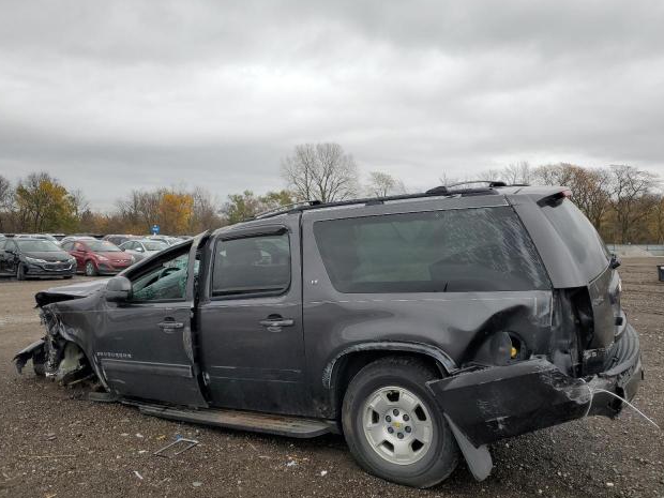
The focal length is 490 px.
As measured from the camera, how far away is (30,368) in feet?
19.7

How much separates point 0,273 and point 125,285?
18714 millimetres

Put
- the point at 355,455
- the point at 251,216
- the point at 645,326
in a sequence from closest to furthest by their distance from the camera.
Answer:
the point at 355,455 < the point at 251,216 < the point at 645,326

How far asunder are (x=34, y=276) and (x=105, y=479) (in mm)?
17681

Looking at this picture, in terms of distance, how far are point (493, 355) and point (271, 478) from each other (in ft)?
5.56

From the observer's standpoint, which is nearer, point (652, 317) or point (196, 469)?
point (196, 469)

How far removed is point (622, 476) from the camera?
127 inches

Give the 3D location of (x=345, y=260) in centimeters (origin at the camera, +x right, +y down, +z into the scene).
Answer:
(9, 8, 348)

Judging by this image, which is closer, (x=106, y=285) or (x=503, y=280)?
(x=503, y=280)

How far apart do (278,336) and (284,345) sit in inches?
2.9

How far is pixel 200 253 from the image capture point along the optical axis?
4.22 m

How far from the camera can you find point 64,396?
505 cm

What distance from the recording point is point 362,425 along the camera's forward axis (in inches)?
128

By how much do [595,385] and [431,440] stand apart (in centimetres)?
100

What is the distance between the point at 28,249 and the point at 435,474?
19.6 meters

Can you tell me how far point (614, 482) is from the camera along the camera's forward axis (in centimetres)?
315

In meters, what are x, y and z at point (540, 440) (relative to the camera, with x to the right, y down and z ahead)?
(1.60, 1.47, 3.78)

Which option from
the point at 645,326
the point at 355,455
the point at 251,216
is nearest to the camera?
the point at 355,455

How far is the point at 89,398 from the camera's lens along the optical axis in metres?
4.90

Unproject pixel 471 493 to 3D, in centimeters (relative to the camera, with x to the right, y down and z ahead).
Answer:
(87, 152, 307)

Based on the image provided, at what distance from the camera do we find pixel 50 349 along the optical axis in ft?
17.2

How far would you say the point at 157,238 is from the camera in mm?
28506
